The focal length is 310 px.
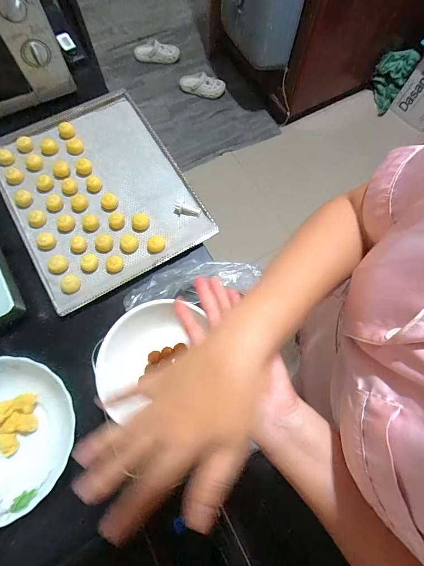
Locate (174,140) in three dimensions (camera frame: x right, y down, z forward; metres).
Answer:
(-0.206, -0.781, 1.680)

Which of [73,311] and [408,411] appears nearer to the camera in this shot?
[408,411]

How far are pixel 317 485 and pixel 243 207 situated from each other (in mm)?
1715

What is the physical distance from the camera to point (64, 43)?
0.690 metres

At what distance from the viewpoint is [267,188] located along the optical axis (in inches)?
71.58

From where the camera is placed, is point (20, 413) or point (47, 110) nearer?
point (20, 413)

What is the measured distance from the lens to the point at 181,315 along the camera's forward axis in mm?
350

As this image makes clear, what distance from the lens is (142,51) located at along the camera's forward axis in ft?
5.825

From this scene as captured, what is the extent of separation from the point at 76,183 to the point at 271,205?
143.1cm

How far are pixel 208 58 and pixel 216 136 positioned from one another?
45.2 centimetres

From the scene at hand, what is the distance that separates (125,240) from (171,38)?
2.178 meters

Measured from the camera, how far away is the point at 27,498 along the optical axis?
0.427 meters

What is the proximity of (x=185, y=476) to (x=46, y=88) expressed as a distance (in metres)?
0.735

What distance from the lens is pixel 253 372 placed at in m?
0.254

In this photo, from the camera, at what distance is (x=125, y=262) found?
0.559 metres

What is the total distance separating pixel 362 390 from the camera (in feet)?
0.807

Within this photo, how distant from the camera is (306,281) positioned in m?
0.293

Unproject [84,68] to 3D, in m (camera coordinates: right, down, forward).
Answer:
(-0.297, -0.501, 0.714)

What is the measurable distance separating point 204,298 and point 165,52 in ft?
6.452

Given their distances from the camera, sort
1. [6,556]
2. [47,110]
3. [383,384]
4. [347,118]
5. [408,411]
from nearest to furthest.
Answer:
[408,411] < [383,384] < [6,556] < [47,110] < [347,118]

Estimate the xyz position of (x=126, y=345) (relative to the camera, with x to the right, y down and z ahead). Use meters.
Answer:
(-0.127, 0.090, 0.478)

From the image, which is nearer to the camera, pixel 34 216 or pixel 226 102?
pixel 34 216

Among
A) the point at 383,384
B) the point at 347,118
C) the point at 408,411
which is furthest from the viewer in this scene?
the point at 347,118
